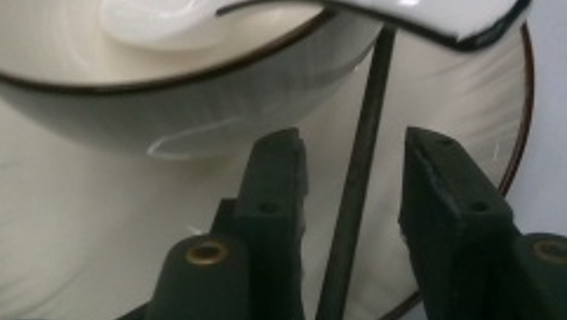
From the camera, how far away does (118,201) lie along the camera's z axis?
6.09 inches

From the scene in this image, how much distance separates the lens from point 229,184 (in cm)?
15.3

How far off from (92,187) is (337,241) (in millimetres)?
85

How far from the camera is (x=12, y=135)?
0.165 m

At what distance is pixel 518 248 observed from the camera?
7.0cm

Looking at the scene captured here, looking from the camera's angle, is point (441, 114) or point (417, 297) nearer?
point (417, 297)

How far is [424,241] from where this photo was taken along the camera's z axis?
0.286ft

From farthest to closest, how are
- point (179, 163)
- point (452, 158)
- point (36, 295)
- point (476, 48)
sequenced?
point (179, 163)
point (36, 295)
point (452, 158)
point (476, 48)

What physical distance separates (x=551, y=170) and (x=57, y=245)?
0.479 ft

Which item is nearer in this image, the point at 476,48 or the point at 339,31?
the point at 476,48

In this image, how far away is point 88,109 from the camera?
0.094 metres

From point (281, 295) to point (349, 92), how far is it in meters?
0.097

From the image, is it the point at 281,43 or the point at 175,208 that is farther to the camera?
the point at 175,208

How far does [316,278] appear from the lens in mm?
139

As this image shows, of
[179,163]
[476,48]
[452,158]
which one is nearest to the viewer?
[476,48]

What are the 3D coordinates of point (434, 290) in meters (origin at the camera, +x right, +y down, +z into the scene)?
(0.025, 0.021, 0.083)

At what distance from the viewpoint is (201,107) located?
9.5cm

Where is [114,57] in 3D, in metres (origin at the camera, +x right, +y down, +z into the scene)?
(-0.049, -0.030, 0.150)

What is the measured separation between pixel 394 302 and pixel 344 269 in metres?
0.012

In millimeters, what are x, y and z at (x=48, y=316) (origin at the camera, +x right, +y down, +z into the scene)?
(-60, 40, 133)

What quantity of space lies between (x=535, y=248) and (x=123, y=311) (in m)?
0.106

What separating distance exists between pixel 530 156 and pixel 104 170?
5.13 inches

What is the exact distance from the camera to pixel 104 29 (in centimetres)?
15.2
